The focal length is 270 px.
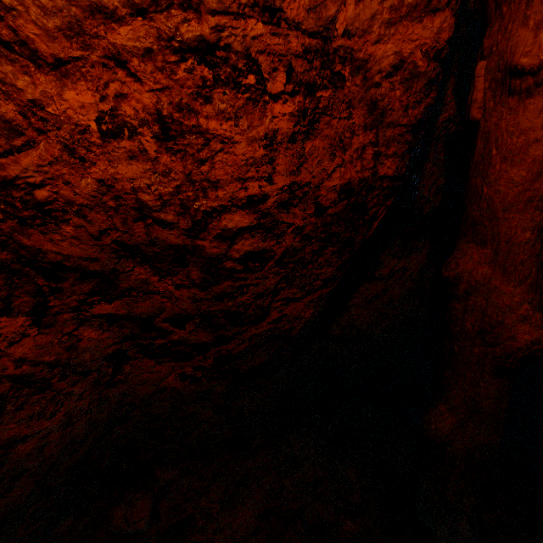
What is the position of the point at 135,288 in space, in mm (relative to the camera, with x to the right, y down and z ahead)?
(-705, 90, 1405)

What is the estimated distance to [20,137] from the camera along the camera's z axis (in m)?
0.99

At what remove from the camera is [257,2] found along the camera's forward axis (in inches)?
38.3

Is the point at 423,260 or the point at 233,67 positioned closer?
the point at 233,67

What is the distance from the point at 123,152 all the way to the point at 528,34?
1.57 meters

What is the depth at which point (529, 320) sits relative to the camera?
111 centimetres

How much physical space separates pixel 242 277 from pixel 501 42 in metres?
1.45

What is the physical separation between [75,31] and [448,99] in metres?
2.00

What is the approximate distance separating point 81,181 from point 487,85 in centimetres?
171

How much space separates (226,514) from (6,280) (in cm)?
172

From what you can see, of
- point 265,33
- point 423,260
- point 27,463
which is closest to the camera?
point 265,33

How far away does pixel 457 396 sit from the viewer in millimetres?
1340

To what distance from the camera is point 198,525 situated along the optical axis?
155 centimetres

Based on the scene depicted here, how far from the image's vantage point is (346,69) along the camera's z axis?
124 cm

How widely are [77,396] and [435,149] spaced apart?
2689 millimetres

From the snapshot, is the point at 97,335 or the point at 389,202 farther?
the point at 389,202

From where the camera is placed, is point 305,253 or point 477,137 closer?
point 477,137

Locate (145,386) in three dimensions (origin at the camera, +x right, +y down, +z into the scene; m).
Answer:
(-0.79, 0.72, 1.71)

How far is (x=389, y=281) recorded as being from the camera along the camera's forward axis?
2.25m

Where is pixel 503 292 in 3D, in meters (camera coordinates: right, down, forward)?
(0.98, 0.09, 1.14)

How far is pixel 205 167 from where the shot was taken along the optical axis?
45.3 inches

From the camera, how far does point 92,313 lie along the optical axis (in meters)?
1.39

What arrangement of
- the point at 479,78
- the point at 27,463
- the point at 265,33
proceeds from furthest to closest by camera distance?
the point at 27,463 → the point at 479,78 → the point at 265,33
